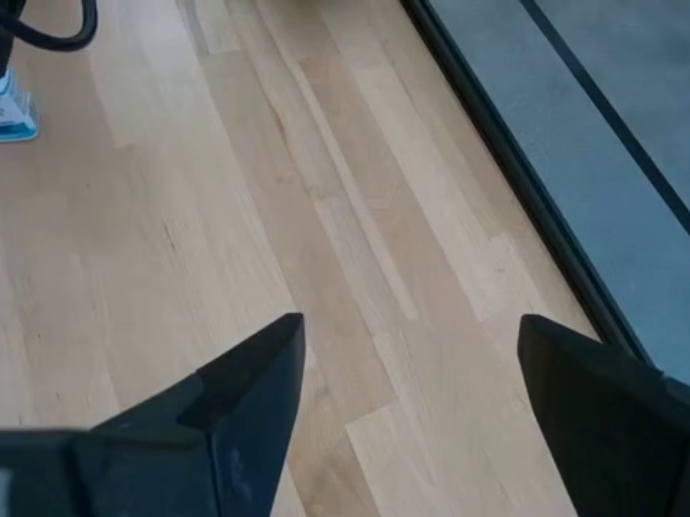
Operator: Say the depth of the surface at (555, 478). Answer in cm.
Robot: Close to 35.6 cm.
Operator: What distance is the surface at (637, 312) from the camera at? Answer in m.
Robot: Roughly 1.535 m from the viewpoint.
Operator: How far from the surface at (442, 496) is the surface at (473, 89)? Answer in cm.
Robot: Around 38.2 cm, point to point.
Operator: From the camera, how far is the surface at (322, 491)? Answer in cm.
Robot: Estimated at 33.0 cm.
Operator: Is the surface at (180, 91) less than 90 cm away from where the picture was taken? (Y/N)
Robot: Y.
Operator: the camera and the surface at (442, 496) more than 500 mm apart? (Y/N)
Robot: N.
